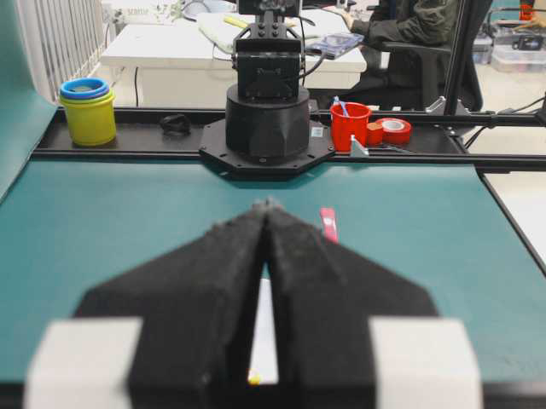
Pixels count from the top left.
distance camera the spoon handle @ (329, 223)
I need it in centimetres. 64
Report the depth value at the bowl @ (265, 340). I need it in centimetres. 46
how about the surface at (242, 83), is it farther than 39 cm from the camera Yes
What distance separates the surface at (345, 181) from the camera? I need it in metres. 0.74
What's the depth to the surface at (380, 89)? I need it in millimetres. 1886
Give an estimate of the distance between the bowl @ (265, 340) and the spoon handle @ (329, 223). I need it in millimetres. 215
